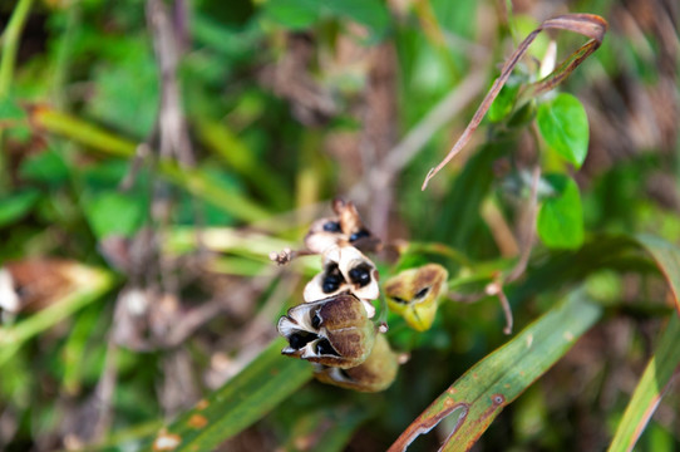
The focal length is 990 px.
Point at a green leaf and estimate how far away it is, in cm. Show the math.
Pixel: (565, 127)
Endpoints: (555, 98), (580, 166)
Span in pixels = √((580 − 555)² + (166 − 98)²) = 72 px
Physical span ≈ 1.5 cm
Depth = focal length × physical span ÷ span in pixels = 990 × 1.5 ÷ 72 = 20.6 cm
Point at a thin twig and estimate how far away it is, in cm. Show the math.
Pixel: (528, 229)
Endpoints: (516, 279), (540, 166)
Span in pixels = √((540 − 516)² + (279 − 166)²) = 116 px
Physical span ≈ 2.7 cm
Depth = focal length × physical span ÷ span in pixels = 990 × 2.7 ÷ 116 = 23.0 cm
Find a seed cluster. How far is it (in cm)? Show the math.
Pixel: (340, 308)
Endpoints: (335, 200), (345, 386)
Span in pixels = √((345 − 335)² + (386 − 200)²) = 186 px
Physical span ≈ 3.6 cm
Depth = focal length × physical span ÷ span in pixels = 990 × 3.6 ÷ 186 = 19.2 cm
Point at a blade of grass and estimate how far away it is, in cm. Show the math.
Pixel: (164, 167)
Endpoints: (34, 109), (267, 217)
Span in pixels = √((267 − 34)² + (217 − 109)²) = 257 px
Physical span ≈ 7.7 cm
Depth = focal length × physical span ÷ span in pixels = 990 × 7.7 ÷ 257 = 29.7 cm
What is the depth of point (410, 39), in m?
0.386
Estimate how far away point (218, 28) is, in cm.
33.2
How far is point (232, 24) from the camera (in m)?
0.335
